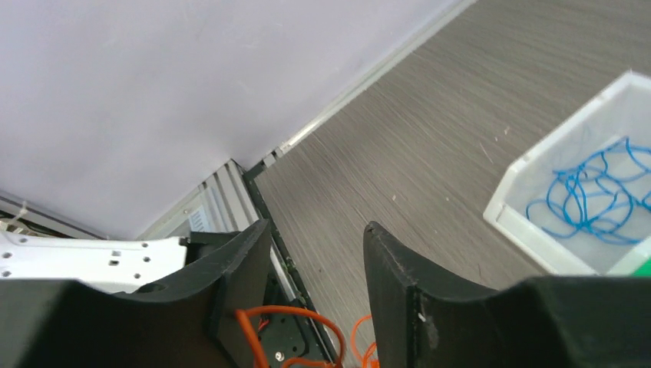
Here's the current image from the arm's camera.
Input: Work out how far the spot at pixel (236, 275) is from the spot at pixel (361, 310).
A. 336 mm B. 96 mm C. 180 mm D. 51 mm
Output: A. 336 mm
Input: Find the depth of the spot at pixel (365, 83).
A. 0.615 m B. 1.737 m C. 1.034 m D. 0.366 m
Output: A. 0.615 m
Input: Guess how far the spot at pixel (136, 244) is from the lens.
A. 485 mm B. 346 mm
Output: B. 346 mm
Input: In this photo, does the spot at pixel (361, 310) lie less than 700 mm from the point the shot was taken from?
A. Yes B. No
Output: A. Yes
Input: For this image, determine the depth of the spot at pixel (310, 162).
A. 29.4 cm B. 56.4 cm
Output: B. 56.4 cm
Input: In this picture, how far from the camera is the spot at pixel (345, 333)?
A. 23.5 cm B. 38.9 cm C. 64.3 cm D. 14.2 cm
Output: B. 38.9 cm
